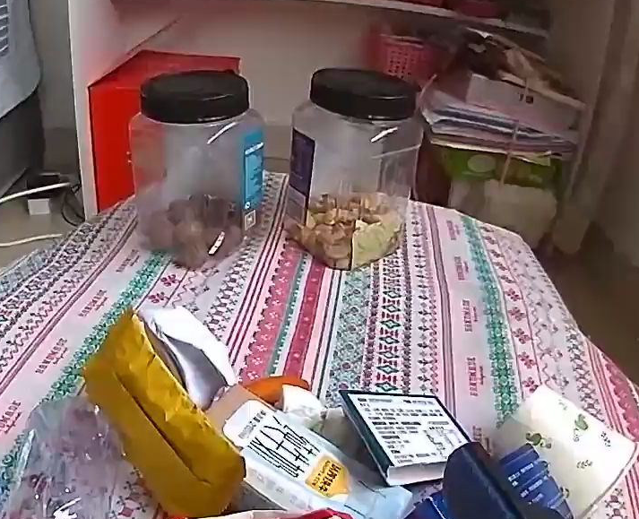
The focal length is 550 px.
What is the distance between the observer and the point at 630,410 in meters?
0.392

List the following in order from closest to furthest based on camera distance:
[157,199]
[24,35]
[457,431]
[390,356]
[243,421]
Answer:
1. [243,421]
2. [457,431]
3. [390,356]
4. [157,199]
5. [24,35]

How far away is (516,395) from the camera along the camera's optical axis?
1.265ft

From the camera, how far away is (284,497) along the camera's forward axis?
9.86 inches

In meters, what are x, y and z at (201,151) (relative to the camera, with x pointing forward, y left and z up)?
(0.429, 0.093, 0.087)

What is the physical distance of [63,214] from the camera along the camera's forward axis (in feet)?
3.440

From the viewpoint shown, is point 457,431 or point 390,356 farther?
point 390,356

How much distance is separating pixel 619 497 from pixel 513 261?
293mm

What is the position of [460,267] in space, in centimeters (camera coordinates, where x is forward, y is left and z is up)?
(52.3, -13.7, -0.6)

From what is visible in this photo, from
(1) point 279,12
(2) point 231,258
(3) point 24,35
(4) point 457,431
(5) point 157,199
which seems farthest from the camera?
(1) point 279,12

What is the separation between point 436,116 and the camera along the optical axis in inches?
38.96

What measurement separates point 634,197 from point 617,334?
0.293 m

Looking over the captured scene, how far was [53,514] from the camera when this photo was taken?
0.723 ft

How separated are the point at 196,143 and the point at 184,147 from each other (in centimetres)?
1.1

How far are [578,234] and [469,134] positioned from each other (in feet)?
1.075

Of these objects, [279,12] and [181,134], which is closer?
[181,134]

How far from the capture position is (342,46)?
1.270m

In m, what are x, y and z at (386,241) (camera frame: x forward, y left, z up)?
(0.528, -0.065, 0.017)

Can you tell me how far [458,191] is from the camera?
1.075m

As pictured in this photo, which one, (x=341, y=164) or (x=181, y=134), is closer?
(x=181, y=134)

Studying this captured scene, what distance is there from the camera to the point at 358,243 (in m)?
0.502

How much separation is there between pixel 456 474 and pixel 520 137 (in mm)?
994

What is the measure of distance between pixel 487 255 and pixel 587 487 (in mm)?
315
